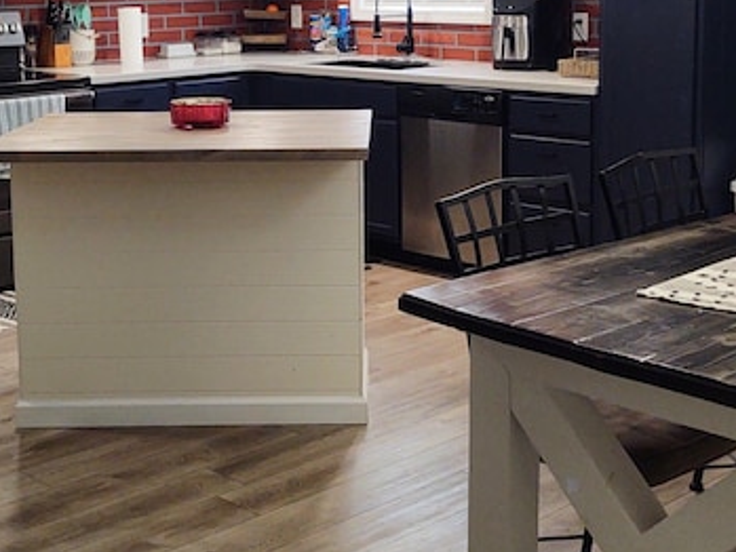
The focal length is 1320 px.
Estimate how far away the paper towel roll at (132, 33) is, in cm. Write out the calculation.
Edge pixels: (132, 6), (132, 68)
Real span ≈ 30.5 cm
Span in pixels = 68 − 6 = 62 px
Depth = focal length × real span / span in pixels = 1320 × 30.5 / 62 = 649.4 cm
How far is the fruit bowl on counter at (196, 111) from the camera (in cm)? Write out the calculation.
Edge pixels: (169, 113), (230, 113)
Real span ≈ 19.2 cm
Span in pixels = 230 − 169 = 61 px
Depth = focal length × real span / span in pixels = 1320 × 19.2 / 61 = 415.5 cm
